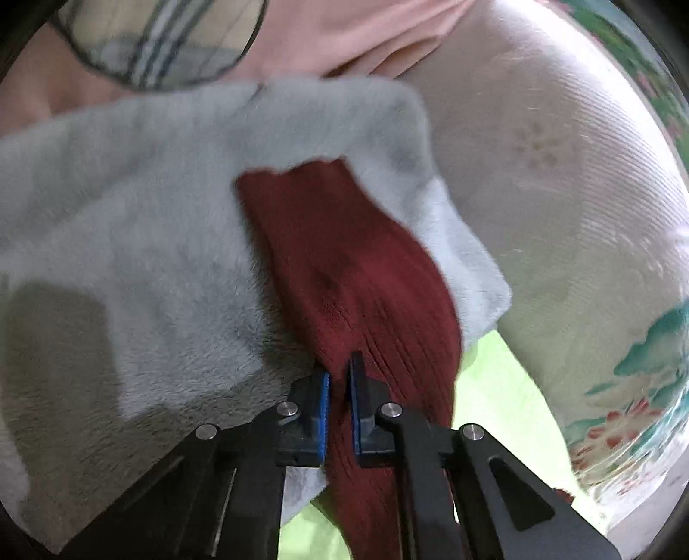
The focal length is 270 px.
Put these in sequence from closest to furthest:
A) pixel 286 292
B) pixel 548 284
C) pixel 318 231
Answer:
1. pixel 286 292
2. pixel 318 231
3. pixel 548 284

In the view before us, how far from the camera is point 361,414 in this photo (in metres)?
0.076

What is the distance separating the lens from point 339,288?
127 mm

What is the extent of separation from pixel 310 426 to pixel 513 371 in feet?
0.956

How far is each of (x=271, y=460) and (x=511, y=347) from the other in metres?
0.297

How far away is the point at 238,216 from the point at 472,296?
16.3 cm

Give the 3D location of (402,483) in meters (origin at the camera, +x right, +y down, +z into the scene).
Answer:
(0.015, 0.045, 0.050)

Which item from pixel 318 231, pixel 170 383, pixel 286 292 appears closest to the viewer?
pixel 170 383

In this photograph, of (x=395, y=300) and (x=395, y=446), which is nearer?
(x=395, y=446)

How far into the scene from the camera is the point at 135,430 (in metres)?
0.072

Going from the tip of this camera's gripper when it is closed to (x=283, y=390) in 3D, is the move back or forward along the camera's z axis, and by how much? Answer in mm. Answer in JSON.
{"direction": "back", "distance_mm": 23}

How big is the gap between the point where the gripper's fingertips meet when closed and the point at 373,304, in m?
0.033

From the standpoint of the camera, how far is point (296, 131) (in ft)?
0.486

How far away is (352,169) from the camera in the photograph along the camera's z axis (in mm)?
170

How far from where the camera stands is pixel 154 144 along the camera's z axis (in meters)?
0.102

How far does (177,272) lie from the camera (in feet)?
0.348

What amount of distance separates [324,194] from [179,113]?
0.105 metres

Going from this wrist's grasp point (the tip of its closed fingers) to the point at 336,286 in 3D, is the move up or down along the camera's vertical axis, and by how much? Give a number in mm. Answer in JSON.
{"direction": "up", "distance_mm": 37}

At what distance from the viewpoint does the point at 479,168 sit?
0.202 metres

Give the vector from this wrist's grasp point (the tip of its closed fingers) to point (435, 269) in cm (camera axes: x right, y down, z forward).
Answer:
(5.9, -4.8, 2.4)

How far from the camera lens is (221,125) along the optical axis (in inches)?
4.95

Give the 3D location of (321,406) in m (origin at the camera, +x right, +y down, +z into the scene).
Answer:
(-0.006, 0.037, 0.080)

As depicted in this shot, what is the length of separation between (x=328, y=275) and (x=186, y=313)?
6.9cm

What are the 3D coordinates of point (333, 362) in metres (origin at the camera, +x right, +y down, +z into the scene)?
(-0.002, 0.030, 0.107)

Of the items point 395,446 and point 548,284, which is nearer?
point 395,446

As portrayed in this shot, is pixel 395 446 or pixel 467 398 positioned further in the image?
pixel 467 398

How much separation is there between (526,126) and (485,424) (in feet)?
0.928
